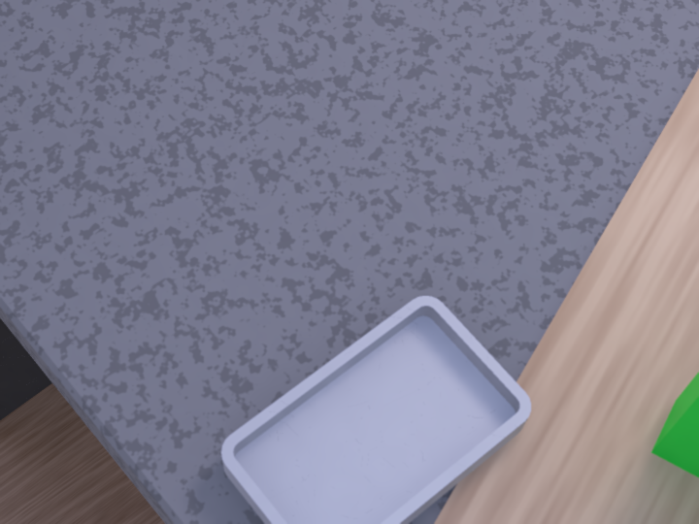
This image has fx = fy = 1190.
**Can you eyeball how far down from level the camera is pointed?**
63°

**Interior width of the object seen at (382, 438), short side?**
46 millimeters

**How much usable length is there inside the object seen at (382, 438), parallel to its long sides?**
80 millimeters

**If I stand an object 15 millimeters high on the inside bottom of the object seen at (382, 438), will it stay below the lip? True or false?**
false

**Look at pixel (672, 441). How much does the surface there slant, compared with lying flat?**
90°

